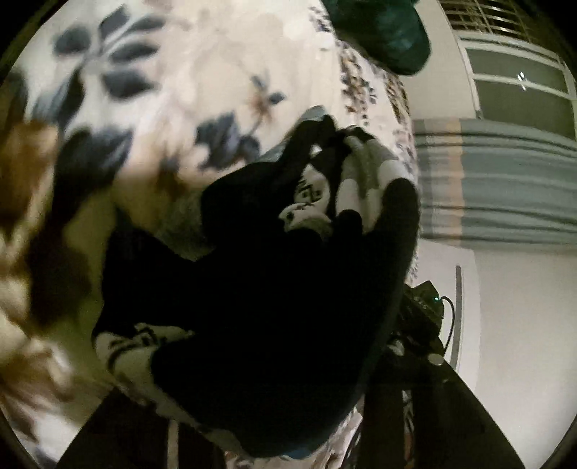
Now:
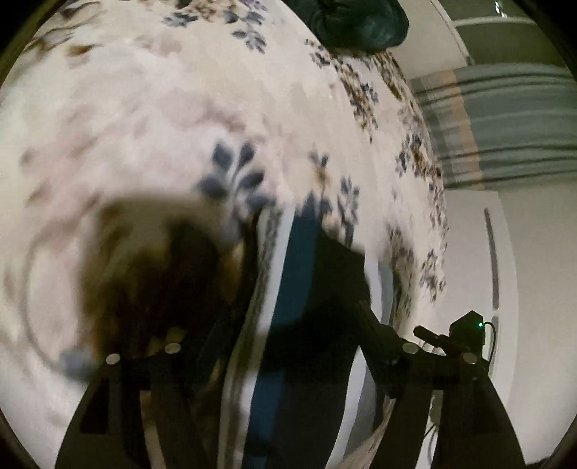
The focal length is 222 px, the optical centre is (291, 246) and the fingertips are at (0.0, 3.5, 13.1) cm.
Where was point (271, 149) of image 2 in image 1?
[191, 36]
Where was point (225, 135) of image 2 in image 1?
[136, 4]
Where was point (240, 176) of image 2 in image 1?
[121, 43]
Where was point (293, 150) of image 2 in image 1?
[228, 55]
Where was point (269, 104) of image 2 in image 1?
[221, 6]
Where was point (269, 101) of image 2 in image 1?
[224, 5]
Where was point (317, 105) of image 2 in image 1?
[295, 49]
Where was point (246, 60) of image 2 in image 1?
out of view
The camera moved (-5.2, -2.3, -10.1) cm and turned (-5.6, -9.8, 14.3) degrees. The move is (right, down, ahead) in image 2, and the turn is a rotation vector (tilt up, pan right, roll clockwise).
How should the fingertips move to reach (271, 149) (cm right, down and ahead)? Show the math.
Same point in image 1: (191, 36)
Lens distortion: too large to triangulate
Estimated depth ≈ 17.5 cm
Right of the camera ≈ -1.8 cm
Down from the camera ≈ -8.2 cm
Offset = (right, down, depth) - fingertips = (-1.8, -8.2, 17.5) - (0.0, 3.5, 13.1) = (-1.8, -11.7, 4.4) cm
Between the fingers? no
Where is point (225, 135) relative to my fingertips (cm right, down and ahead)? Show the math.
Same point in image 1: (136, 4)
Lens distortion: too large to triangulate
Estimated depth ≈ 14.1 cm
Right of the camera ≈ -4.8 cm
Down from the camera ≈ -8.0 cm
Offset = (right, down, depth) - fingertips = (-4.8, -8.0, 14.1) - (0.0, 3.5, 13.1) = (-4.8, -11.5, 1.0) cm
Between the fingers? no
